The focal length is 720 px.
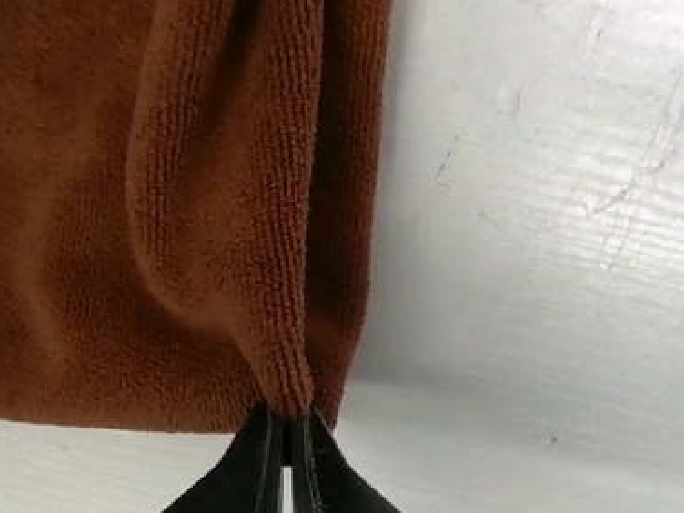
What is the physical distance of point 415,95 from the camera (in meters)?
0.149

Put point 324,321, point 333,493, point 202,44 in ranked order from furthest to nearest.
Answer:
point 324,321, point 202,44, point 333,493

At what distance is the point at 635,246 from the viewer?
6.03 inches

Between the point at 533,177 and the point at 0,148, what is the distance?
0.115m

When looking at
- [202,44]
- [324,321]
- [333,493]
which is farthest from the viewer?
[324,321]

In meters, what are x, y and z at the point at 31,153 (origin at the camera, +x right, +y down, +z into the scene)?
(-0.068, -0.023, 0.156)

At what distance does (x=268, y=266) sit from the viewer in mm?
138

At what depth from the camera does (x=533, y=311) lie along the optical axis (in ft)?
0.529

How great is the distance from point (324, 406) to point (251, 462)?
52 mm

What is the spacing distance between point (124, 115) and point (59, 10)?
0.024 metres

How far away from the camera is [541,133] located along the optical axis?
0.148 metres

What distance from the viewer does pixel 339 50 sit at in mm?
142

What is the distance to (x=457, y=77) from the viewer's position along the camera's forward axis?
14.7 centimetres

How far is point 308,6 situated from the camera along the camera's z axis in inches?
5.35

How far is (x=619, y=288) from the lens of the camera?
15.7 centimetres

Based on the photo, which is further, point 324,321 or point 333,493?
point 324,321

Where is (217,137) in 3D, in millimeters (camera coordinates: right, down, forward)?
(-24, -23, 141)

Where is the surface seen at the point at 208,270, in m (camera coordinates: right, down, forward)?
(-0.027, 0.003, 0.143)

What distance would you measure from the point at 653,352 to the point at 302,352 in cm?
7.9

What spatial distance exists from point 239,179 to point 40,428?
0.106m

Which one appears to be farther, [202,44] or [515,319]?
[515,319]
